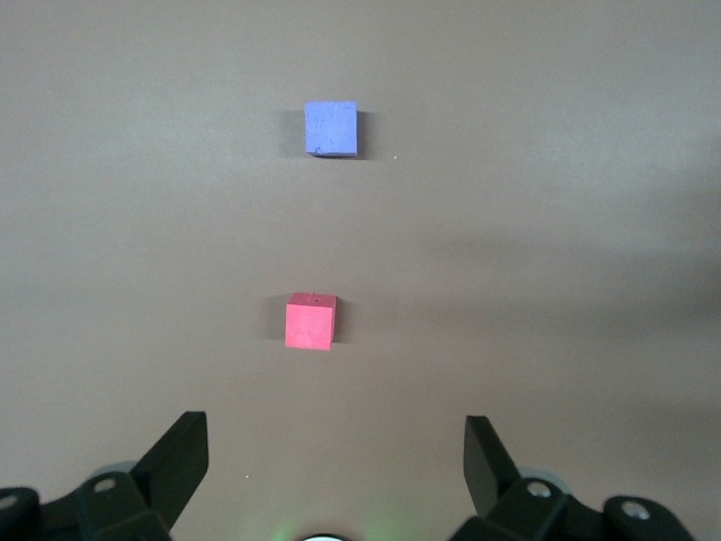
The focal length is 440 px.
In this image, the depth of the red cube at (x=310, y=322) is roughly 57.2 cm.
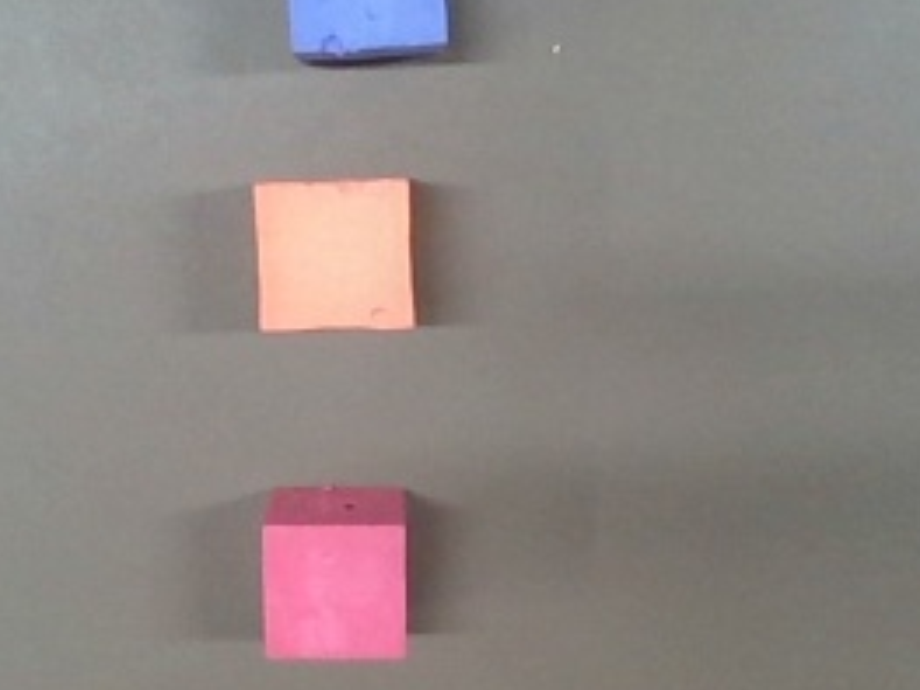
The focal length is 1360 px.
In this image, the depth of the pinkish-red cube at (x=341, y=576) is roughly 57.0 cm.
